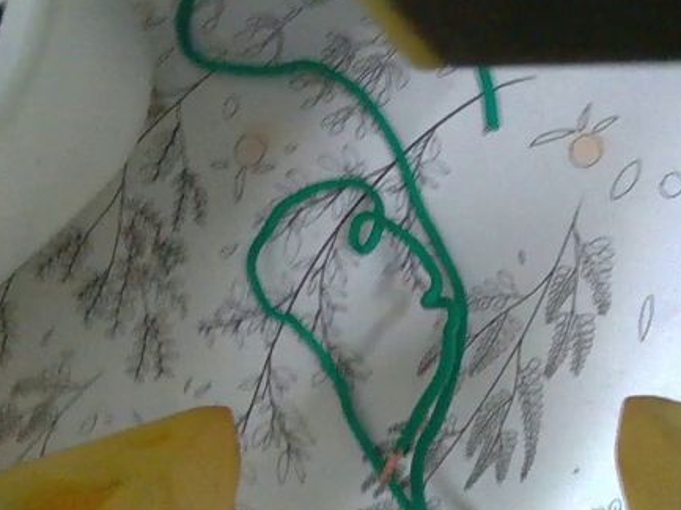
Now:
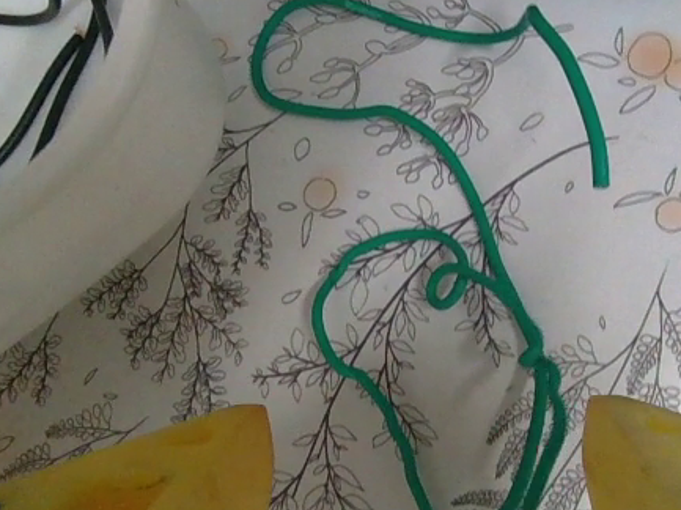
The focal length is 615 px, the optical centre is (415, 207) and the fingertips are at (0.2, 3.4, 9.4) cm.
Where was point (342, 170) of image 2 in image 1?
[269, 126]
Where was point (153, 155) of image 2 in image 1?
[71, 123]
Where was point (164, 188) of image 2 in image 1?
[91, 155]
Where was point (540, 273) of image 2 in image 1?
[462, 213]
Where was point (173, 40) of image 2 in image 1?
[79, 8]
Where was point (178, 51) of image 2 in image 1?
[82, 19]
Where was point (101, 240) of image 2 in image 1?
[33, 208]
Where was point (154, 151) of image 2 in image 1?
[72, 120]
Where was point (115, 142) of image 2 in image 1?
[23, 114]
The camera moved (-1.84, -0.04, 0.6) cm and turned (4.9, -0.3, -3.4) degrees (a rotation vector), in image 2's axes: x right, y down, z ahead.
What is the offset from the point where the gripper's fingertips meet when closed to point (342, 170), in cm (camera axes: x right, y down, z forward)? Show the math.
Match in image 1: (269, 126)
Lens distortion: small
With the camera's turn undone = (269, 126) rotated by (-4.9, 0.3, 3.4) degrees = (277, 171)
Disparity in x = 277 − 342 = -65 px
Pixels from centre = 277 − 415 = -138 px
Depth = (focal length × move right − pixels from centre × move ahead) ÷ disparity = (615 × (-1.84) − (-138) × 0.6) ÷ (-65) = (-1131.6 − (-82.8)) ÷ (-65) = -1048.8 ÷ (-65) = 16.1 cm
Right of the camera = (x − centre x) × depth ÷ focal length = (342 − 415) × 16.1 ÷ 615 = -1.9 cm
Down from the camera = (y − centre y) × depth ÷ focal length = (170 − 207) × 16.1 ÷ 615 = -1.0 cm
Offset = (right, down, depth) − fingertips = (-1.9, -1.0, 16.1) − (0.2, 3.4, 9.4) = (-2.1, -4.4, 6.7) cm
Is that point where the fingertips would close? no
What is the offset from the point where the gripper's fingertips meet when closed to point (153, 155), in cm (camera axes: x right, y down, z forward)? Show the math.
Match in image 1: (71, 123)
Lens distortion: small
With the camera's turn undone = (71, 123) rotated by (-4.9, 0.3, 3.4) degrees = (82, 156)
Disparity in x = 82 − 153 = -71 px
Pixels from centre = 82 − 415 = -333 px
Depth = (focal length × move right − pixels from centre × move ahead) ÷ disparity = (615 × (-1.84) − (-333) × 0.6) ÷ (-71) = (-1131.6 − (-199.8)) ÷ (-71) = -931.8 ÷ (-71) = 13.1 cm
Right of the camera = (x − centre x) × depth ÷ focal length = (153 − 415) × 13.1 ÷ 615 = -5.6 cm
Down from the camera = (y − centre y) × depth ÷ focal length = (155 − 207) × 13.1 ÷ 615 = -1.1 cm
Offset = (right, down, depth) − fingertips = (-5.6, -1.1, 13.1) − (0.2, 3.4, 9.4) = (-5.8, -4.5, 3.7) cm
Is that point where the fingertips would close? no
